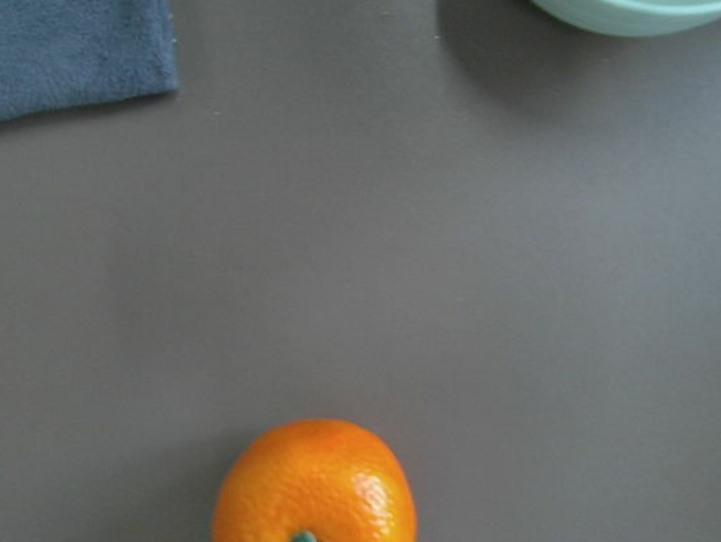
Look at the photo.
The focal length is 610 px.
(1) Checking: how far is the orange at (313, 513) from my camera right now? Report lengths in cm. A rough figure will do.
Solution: About 20 centimeters
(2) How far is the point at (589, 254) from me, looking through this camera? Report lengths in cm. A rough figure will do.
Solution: About 26 centimeters
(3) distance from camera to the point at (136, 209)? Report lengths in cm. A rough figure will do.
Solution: About 26 centimeters
